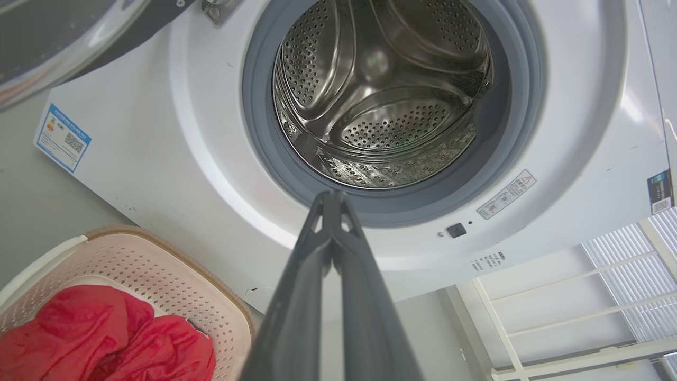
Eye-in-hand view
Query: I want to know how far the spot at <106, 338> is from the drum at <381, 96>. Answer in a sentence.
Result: From the spot at <106, 338> to the drum at <381, 96> it is 67.5 cm.
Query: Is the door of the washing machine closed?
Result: No, it is open.
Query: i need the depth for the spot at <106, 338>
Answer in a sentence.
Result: The camera is separated from the spot at <106, 338> by 29.6 cm.
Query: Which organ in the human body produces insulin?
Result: The pancreas.
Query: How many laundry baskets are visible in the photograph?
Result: There is one laundry basket visible.
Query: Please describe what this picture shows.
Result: The picture shows a gripper in front of an open, front-loading white washing machine with an empty metal drum, beside a basket containing red fabric.
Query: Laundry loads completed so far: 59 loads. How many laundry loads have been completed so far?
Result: A total of 59 loads have been completed so far.
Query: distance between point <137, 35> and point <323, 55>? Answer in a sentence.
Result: From point <137, 35> to point <323, 55> it is 48.0 cm.
